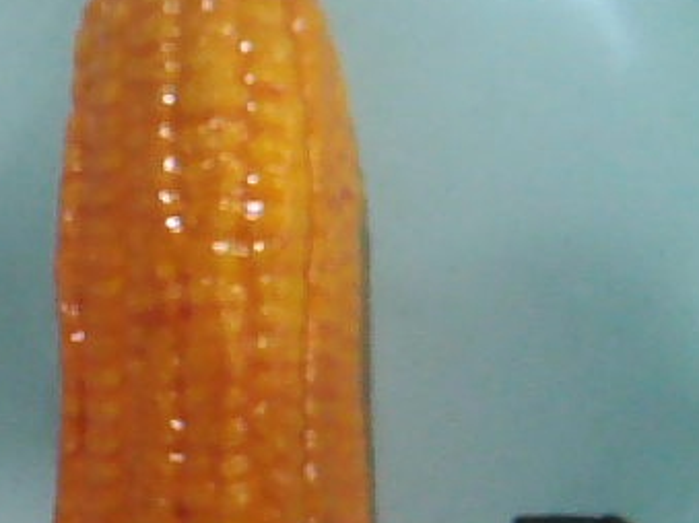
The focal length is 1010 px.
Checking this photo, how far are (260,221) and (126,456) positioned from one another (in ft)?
0.11

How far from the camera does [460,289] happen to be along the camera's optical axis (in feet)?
0.53

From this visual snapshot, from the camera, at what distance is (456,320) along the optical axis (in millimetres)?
161

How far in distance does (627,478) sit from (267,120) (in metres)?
0.08

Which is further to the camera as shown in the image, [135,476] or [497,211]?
[497,211]

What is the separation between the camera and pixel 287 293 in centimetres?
12.7

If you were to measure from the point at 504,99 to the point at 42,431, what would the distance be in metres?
0.09

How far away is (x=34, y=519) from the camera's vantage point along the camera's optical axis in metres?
0.16

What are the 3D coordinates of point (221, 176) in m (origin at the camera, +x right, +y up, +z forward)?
(-0.016, 0.011, 0.127)

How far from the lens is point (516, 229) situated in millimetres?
160

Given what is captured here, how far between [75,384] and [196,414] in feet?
0.06

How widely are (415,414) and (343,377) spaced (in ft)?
0.10

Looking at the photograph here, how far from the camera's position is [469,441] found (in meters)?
0.16

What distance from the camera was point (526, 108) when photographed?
16.1 centimetres

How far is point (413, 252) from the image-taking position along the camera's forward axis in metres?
0.16

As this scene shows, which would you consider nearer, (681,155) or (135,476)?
(135,476)

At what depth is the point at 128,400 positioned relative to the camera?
124 millimetres

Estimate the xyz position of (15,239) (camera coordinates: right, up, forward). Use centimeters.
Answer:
(-5.7, 0.4, 16.8)

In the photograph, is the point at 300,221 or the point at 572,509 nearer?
the point at 300,221

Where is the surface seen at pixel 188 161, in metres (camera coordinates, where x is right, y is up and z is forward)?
(-0.020, 0.013, 0.127)
